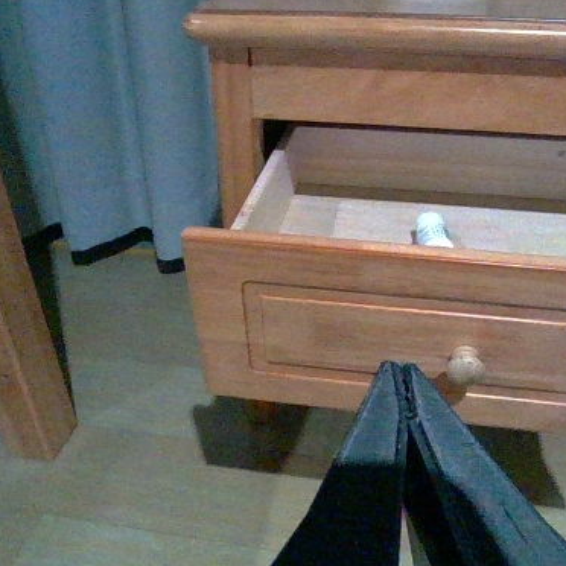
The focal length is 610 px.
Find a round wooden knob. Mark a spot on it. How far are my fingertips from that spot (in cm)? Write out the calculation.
Where the fingertips would meet: pixel (392, 386), depth ~ 10.2 cm
Round wooden knob: pixel (466, 370), depth ~ 38.1 cm
Ahead = object depth - fingertip depth = 38.1 - 10.2 = 27.9 cm
Right of the fingertips ~ 7.1 cm
Down from the fingertips ~ 4.9 cm
Straight-line distance = sqrt(ahead**2 + right**2 + down**2) = sqrt(27.9**2 + 7.1**2 + 4.9**2) = 29.2 cm
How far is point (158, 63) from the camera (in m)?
0.836
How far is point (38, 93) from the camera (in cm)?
85.0
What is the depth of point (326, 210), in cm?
60.9
